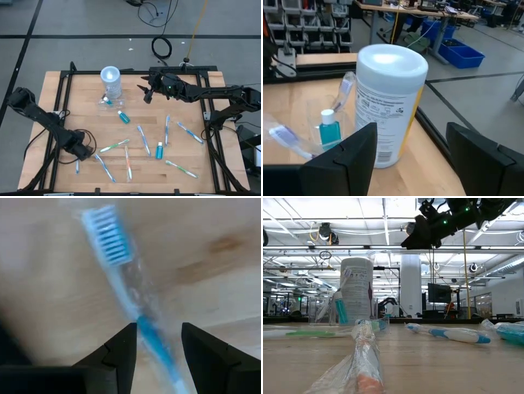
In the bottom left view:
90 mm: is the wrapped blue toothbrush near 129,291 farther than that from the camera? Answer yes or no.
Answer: yes
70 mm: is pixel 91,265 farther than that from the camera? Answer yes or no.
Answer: yes
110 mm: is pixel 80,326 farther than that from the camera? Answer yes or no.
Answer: yes
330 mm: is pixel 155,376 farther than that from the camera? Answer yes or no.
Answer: no
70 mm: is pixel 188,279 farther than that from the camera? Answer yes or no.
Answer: yes
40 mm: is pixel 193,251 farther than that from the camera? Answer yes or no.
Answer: yes
